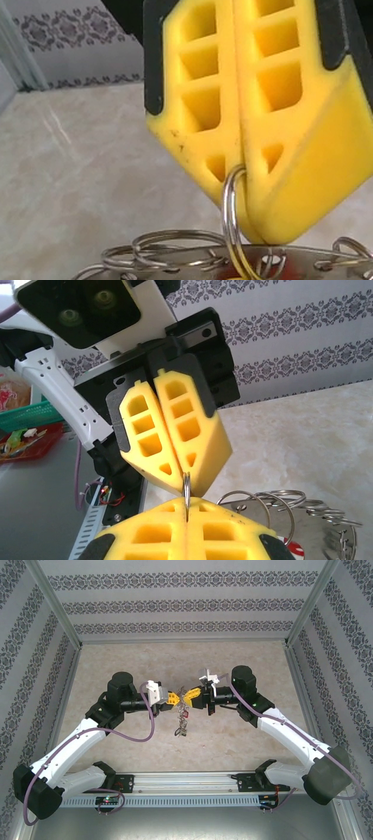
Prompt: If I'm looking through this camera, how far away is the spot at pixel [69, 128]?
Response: 73.5cm

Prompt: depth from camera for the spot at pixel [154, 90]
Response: 11.6cm

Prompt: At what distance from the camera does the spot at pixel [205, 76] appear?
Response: 11.5cm

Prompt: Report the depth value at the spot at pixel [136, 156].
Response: 63.4cm

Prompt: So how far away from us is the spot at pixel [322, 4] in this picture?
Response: 9.8cm

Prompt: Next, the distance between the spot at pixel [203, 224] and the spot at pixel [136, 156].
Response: 16.4cm

